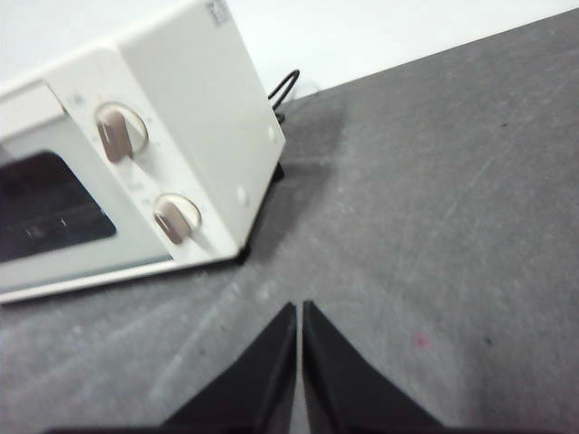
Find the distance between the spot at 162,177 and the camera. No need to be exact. The camera is 308 mm from the spot at 162,177.
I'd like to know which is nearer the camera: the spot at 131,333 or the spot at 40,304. The spot at 131,333 is in front.
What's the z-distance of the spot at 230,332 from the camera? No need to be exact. Maybe 309 mm.
